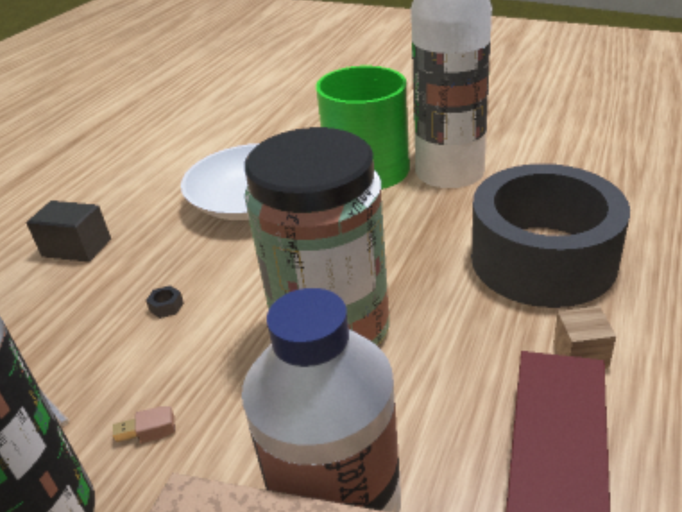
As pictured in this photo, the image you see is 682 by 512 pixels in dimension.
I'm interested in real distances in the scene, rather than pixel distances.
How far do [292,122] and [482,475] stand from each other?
1.409ft

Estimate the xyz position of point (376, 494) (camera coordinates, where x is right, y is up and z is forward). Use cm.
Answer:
(1.6, -10.3, 29.1)

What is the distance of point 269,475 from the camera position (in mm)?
285

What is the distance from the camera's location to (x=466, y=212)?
523mm

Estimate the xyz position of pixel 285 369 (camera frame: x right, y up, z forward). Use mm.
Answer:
(-21, -43, 260)

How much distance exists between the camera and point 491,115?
65.1 centimetres

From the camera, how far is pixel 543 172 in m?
0.470

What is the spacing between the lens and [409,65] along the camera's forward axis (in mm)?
765

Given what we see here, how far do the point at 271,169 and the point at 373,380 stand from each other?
0.431ft

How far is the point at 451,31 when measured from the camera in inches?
18.63

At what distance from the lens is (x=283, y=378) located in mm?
260

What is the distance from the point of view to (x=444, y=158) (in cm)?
53.7
